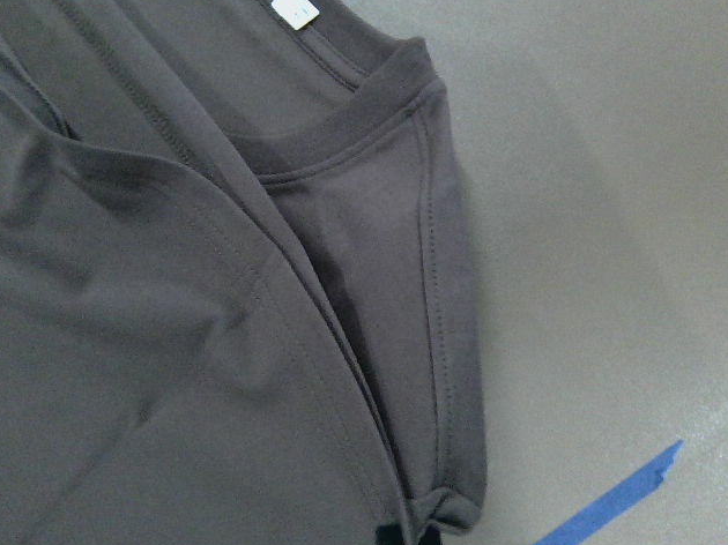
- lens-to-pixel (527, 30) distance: 216 mm
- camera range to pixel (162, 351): 223 mm
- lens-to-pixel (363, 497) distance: 193 mm
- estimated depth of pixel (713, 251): 208 mm
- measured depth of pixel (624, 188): 212 mm
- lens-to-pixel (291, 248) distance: 213 mm
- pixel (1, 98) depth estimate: 229 mm
